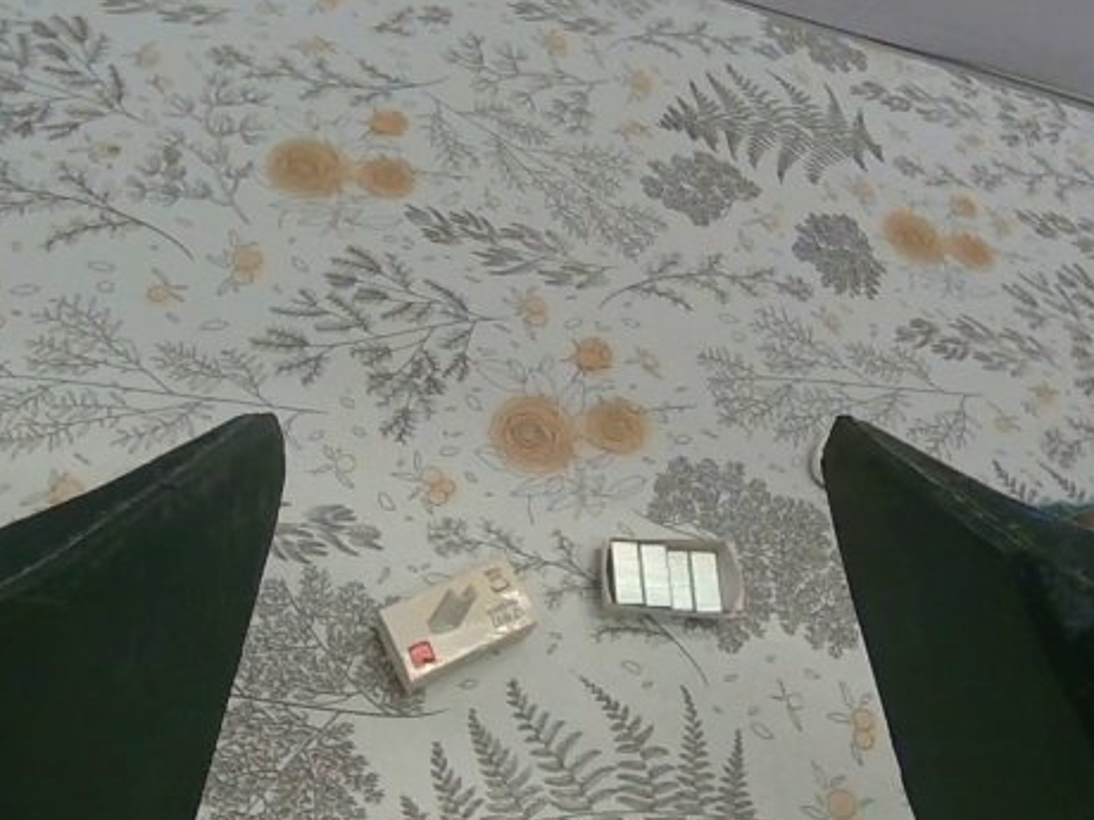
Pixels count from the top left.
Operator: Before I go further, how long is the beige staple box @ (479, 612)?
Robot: about 5.5 cm
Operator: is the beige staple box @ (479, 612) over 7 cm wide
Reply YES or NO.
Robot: NO
